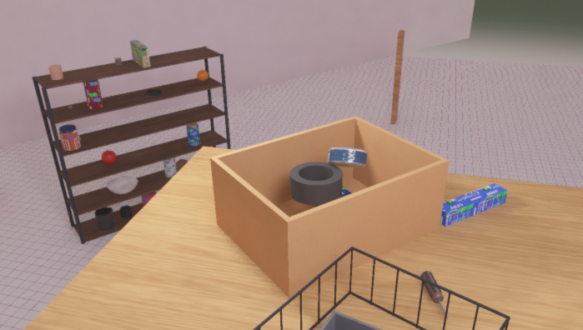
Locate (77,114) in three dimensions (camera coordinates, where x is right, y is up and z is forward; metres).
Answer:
(-0.997, 0.234, 2.436)

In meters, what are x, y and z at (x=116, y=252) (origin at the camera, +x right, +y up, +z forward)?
(-0.369, -0.184, 1.098)

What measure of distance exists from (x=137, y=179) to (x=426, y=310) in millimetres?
2162

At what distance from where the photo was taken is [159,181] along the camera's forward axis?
286.9 centimetres

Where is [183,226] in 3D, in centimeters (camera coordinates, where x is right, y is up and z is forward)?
(-24.6, -13.9, 118.0)

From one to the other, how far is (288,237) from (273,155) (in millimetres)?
324

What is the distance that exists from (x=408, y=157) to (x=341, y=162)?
0.529 feet

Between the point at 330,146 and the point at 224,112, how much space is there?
1659 millimetres

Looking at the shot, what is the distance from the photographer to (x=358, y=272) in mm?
1026

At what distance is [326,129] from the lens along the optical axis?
124.7 cm

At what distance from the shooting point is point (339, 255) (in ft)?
3.262

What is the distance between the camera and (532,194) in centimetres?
127.9

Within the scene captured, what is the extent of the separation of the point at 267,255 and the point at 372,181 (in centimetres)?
41.4

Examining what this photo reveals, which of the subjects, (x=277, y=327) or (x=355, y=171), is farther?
(x=355, y=171)

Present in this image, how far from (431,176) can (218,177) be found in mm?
440

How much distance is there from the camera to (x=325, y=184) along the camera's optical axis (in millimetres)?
1069

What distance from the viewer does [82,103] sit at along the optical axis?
8.407 feet

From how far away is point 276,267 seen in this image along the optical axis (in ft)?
3.190

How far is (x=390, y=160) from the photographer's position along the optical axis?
47.87 inches
